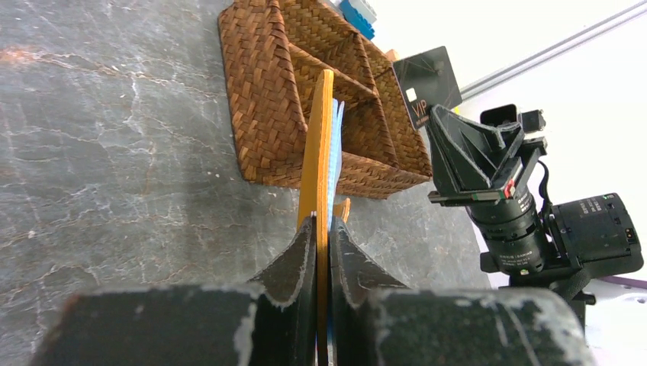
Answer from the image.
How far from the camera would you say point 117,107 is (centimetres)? 22 centimetres
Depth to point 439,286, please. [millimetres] 525 millimetres
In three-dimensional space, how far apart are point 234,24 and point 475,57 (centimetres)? 69 centimetres
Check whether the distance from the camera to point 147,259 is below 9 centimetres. no
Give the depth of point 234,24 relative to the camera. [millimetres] 309 millimetres
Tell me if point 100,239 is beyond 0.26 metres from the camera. no
